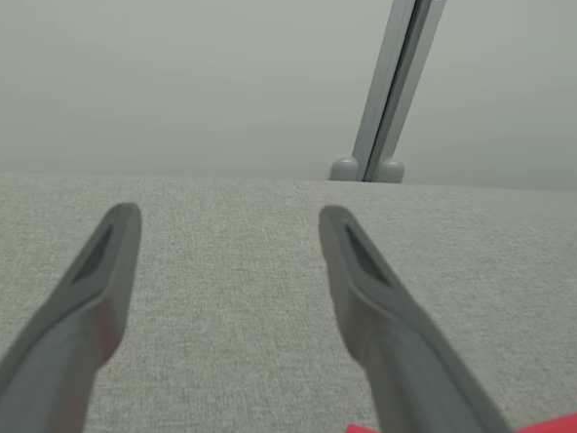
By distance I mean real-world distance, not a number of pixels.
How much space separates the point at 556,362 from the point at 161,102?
1.678 ft

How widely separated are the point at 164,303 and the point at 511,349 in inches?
7.04

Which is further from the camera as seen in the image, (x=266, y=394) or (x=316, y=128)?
(x=316, y=128)

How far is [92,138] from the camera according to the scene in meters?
0.616

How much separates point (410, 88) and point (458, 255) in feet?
1.303

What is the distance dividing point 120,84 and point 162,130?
81 mm

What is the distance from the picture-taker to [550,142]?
0.750 metres

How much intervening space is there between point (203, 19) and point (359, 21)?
19.4 centimetres

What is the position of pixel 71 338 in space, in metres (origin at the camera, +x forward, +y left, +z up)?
(0.071, 0.033, -0.019)

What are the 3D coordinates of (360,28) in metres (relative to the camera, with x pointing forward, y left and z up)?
(0.598, -0.089, 0.236)

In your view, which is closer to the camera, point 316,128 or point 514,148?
point 316,128

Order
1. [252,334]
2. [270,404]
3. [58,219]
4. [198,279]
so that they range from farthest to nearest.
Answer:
1. [58,219]
2. [198,279]
3. [252,334]
4. [270,404]

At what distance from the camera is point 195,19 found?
55.3cm

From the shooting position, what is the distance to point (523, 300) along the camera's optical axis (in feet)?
0.960

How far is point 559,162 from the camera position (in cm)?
77.5

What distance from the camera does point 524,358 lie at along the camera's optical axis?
255 millimetres

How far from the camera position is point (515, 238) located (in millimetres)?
356

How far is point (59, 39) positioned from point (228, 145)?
0.251 m

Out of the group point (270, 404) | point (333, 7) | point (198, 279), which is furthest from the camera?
point (333, 7)

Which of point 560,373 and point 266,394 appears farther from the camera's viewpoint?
point 560,373

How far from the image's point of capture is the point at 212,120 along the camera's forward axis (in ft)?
2.074

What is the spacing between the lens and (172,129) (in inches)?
24.80

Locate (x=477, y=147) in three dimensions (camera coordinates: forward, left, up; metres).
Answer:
(0.738, -0.280, 0.104)
